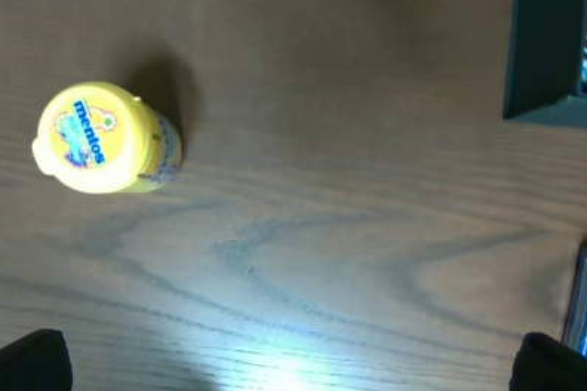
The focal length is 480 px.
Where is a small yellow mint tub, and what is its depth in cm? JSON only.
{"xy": [107, 144], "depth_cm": 23.4}
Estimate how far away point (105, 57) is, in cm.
32.8
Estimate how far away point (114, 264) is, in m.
0.326
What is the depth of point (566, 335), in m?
0.315
